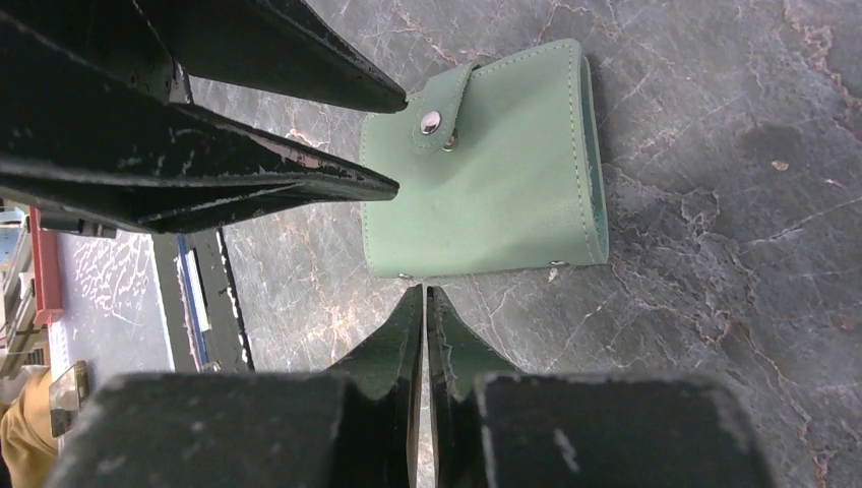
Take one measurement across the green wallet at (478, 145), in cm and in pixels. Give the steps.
Physical span ≈ 8.1 cm
Edges: (472, 63), (488, 271)
Span in the image = √((488 - 472)² + (271 - 63)²) = 209 px
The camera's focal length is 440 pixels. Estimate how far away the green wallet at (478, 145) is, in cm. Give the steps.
Distance from the camera = focal length × physical span / span in the image = 440 × 8.1 / 209 = 17.1 cm
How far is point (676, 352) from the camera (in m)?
0.138
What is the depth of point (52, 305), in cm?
60.9
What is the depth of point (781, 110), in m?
0.122
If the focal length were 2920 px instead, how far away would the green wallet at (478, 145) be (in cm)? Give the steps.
Distance from the camera = focal length × physical span / span in the image = 2920 × 8.1 / 209 = 113.2 cm
